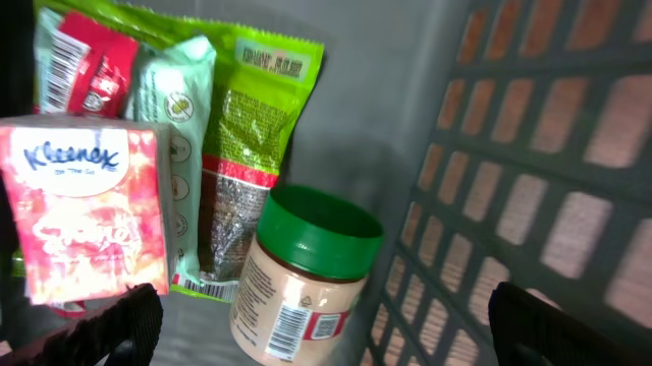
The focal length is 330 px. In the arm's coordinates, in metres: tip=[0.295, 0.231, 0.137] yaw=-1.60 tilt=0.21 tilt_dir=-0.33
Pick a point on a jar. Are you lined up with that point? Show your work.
Jar: pixel (316, 243)
Where the gripper would land: (316, 223)
Offset right in the image ≈ 0.000 m
Offset up in the image ≈ -0.008 m
Image right, in the arm's axes = (cos(yaw), sin(yaw)) = (cos(-1.60), sin(-1.60)) = (-0.029, -1.000)
Image up, in the arm's axes = (-sin(yaw), cos(yaw)) = (1.000, -0.029)
Move = offset right × image right + offset up × image up = 0.000 × (-0.029, -1.000) + (-0.008) × (1.000, -0.029) = (-0.008, 0.000) m
New position = tip + move = (0.295, 0.231) + (-0.008, 0.000) = (0.287, 0.231) m
Length of the move = √((-0.008)² + 0.000²) = 0.008 m
Lined up (within 0.02 m)? 0.008 < 0.02, so yes
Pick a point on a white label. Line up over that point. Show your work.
White label: pixel (71, 161)
Where the gripper would land: (316, 223)
Offset right in the image ≈ -0.091 m
Offset up in the image ≈ 0.033 m
Image right, in the arm's axes = (cos(yaw), sin(yaw)) = (cos(-1.60), sin(-1.60)) = (-0.029, -1.000)
Image up, in the arm's axes = (-sin(yaw), cos(yaw)) = (1.000, -0.029)
Move = offset right × image right + offset up × image up = -0.091 × (-0.029, -1.000) + 0.033 × (1.000, -0.029) = (0.036, 0.090) m
New position = tip + move = (0.295, 0.231) + (0.036, 0.090) = (0.331, 0.321) m
Length of the move = √(0.036² + 0.090²) = 0.097 m
Already lined up (within 0.02 m)? 0.097 ≥ 0.02, so no
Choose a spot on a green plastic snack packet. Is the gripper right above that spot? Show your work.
Green plastic snack packet: pixel (268, 65)
Where the gripper would land: (316, 223)
Offset right in the image ≈ -0.025 m
Offset up in the image ≈ 0.074 m
Image right, in the arm's axes = (cos(yaw), sin(yaw)) = (cos(-1.60), sin(-1.60)) = (-0.029, -1.000)
Image up, in the arm's axes = (-sin(yaw), cos(yaw)) = (1.000, -0.029)
Move = offset right × image right + offset up × image up = -0.025 × (-0.029, -1.000) + 0.074 × (1.000, -0.029) = (0.075, 0.023) m
New position = tip + move = (0.295, 0.231) + (0.075, 0.023) = (0.370, 0.254) m
Length of the move = √(0.075² + 0.023²) = 0.078 m
Lined up (within 0.02 m)? 0.078 ≥ 0.02, so no
